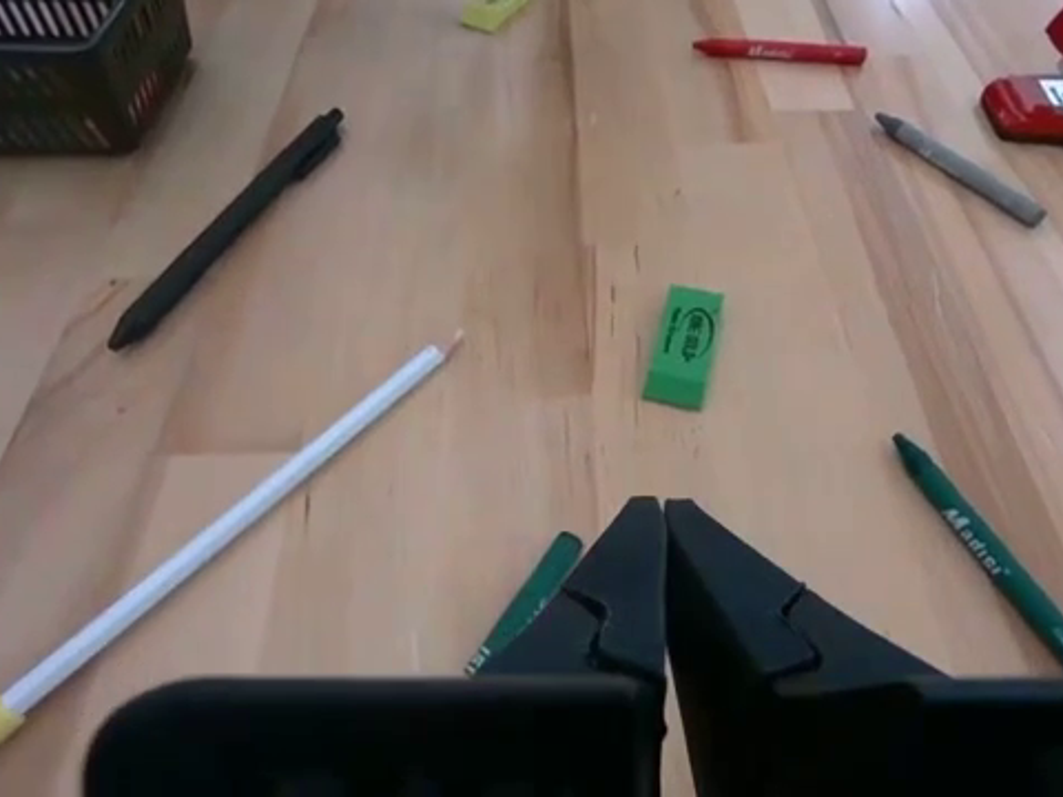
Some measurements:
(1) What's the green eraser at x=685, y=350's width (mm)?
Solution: About 19mm across.
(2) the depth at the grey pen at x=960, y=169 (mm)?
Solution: Its depth is about 310mm.
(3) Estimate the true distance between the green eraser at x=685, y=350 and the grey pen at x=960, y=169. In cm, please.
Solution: Approximately 16.6cm.
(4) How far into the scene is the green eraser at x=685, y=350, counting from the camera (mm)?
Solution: That's 244mm.
